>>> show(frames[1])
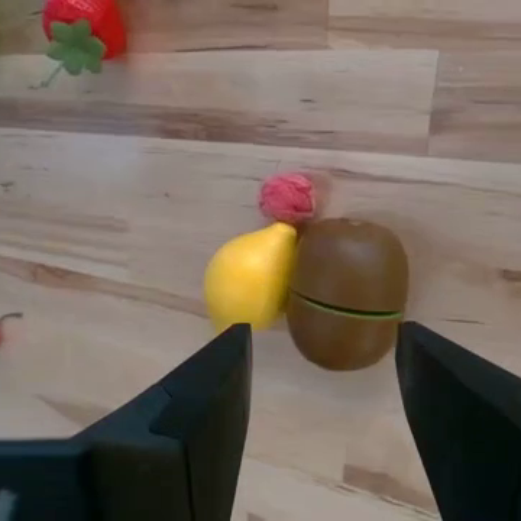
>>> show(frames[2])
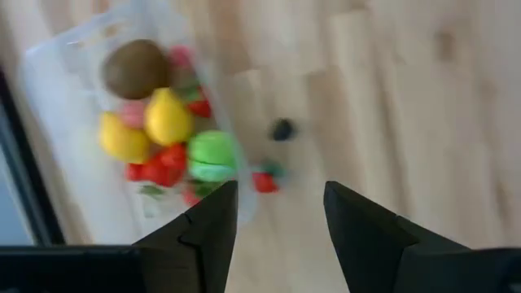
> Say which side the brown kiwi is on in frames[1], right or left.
right
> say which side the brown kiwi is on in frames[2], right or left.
left
